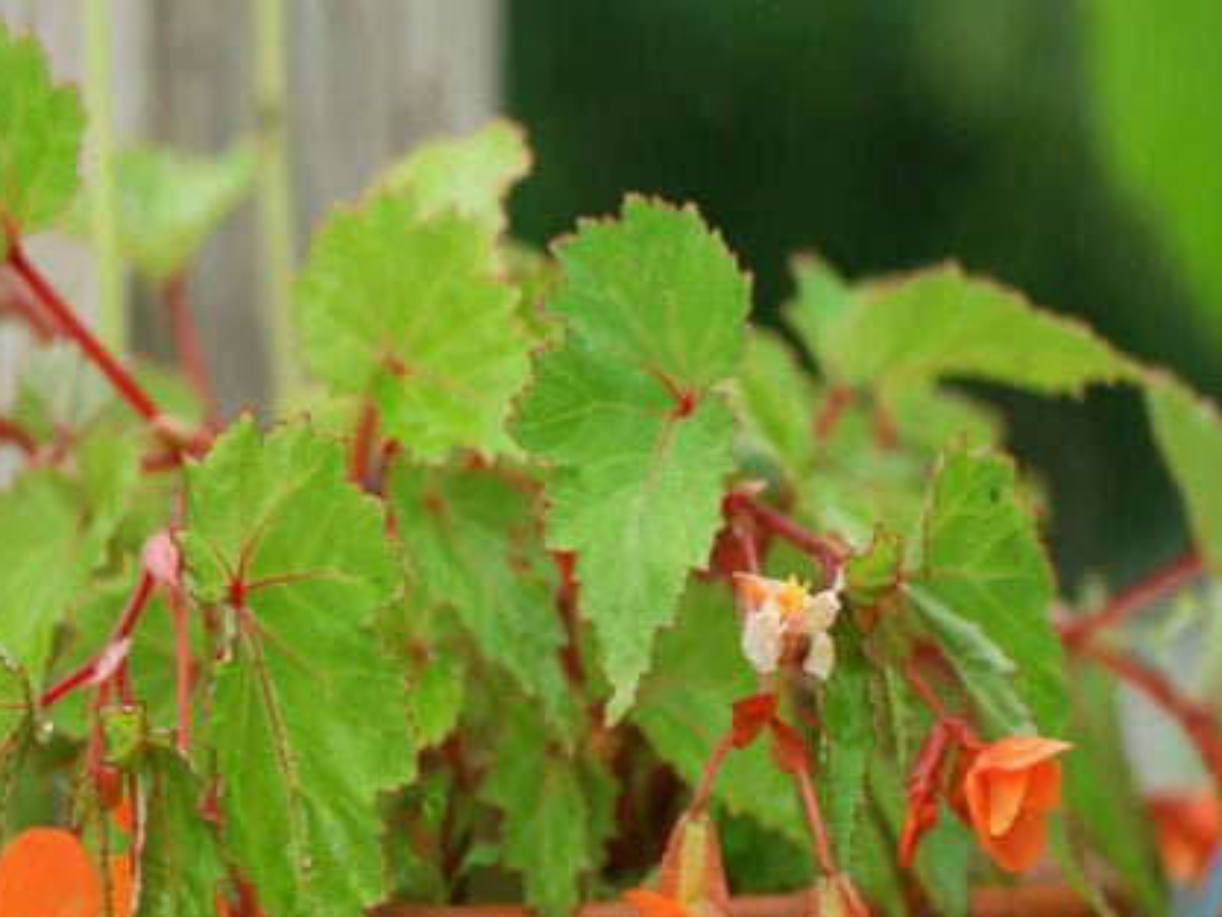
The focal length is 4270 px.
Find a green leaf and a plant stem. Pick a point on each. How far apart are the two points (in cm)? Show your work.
Green leaf: pixel (303, 689), depth ≈ 70.7 cm
Plant stem: pixel (83, 335), depth ≈ 80.4 cm
Offset across the image ≈ 8.5 cm
Depth offset = 80.4 - 70.7 = 9.7 cm
Straight-line distance = sqrt(offset across the image^2 + depth offset^2) = sqrt(8.5^2 + 9.7^2) = 12.9 cm
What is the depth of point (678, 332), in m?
0.73
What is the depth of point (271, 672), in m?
0.71
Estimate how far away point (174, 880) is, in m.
0.70
